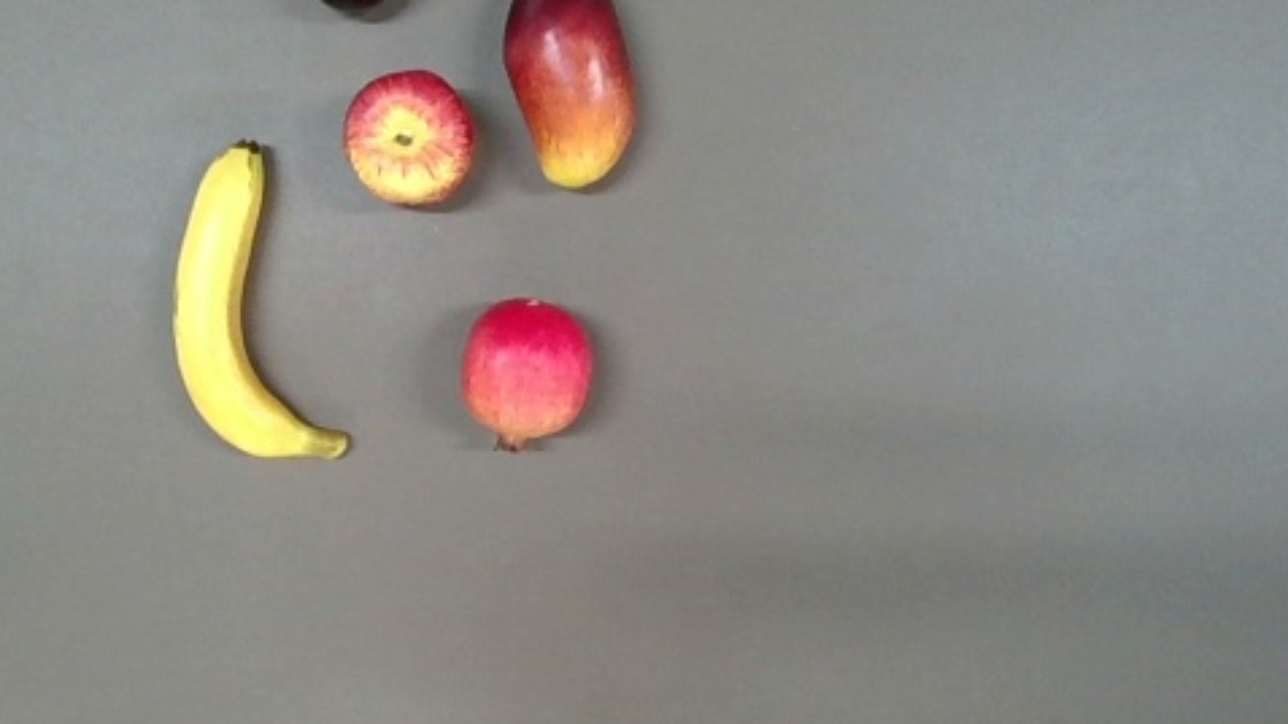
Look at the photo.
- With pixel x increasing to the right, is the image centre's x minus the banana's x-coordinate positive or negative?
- Positive.
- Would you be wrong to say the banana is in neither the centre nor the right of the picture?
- No.
